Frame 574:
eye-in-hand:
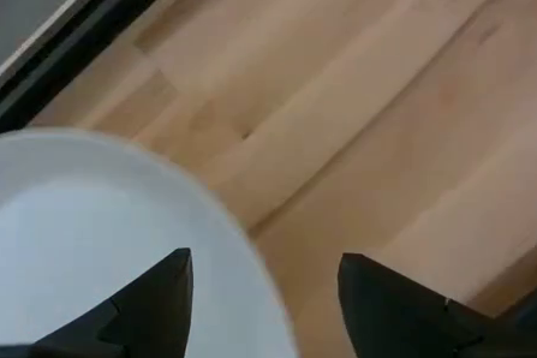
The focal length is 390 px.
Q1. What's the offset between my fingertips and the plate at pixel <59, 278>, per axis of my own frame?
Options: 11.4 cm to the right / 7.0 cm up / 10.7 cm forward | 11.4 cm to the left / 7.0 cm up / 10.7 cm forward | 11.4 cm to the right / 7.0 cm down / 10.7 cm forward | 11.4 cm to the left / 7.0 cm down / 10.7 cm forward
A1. 11.4 cm to the left / 7.0 cm down / 10.7 cm forward

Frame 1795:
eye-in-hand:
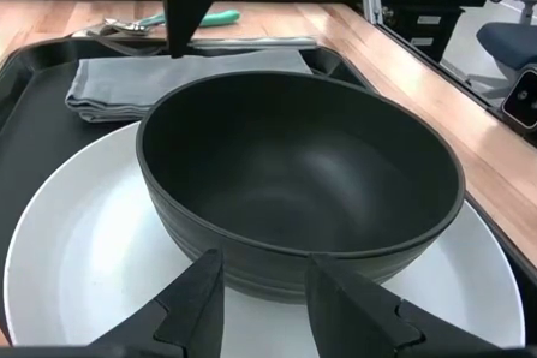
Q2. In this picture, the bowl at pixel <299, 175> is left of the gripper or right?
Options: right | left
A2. right

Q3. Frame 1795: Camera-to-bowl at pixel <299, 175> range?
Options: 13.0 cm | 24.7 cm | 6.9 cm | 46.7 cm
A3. 24.7 cm

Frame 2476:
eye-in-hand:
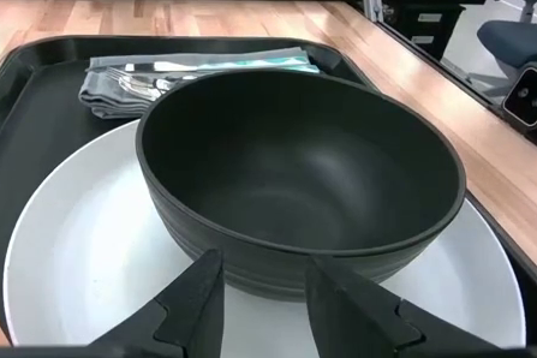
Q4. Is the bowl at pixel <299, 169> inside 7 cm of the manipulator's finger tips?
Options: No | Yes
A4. No

